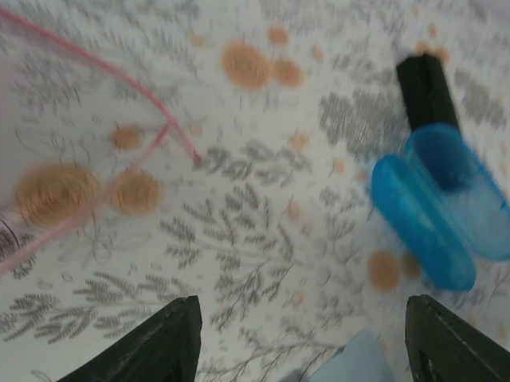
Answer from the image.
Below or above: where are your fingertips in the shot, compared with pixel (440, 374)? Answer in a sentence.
The fingertips appear above pixel (440, 374) in the shot.
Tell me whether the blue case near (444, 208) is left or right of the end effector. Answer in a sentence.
To grasp the blue case near (444, 208), the jaws have to slide right.
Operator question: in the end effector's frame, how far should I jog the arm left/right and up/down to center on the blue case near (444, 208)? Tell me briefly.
It's 14.2 cm to the right and 9.0 cm down.
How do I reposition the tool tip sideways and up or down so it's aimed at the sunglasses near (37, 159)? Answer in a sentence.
To aim the arm at the sunglasses near (37, 159), jog it 15.4 cm to the left and 0.4 cm up.
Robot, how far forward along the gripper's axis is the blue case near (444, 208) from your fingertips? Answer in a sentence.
The approach depth from the fingertips to the blue case near (444, 208) is about 23.4 cm.
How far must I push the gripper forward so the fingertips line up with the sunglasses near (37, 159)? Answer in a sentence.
Counting only the direction the gripper points, the sunglasses near (37, 159) are ahead of the jaw tips by 11.3 cm.
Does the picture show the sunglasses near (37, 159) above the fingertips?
Yes.
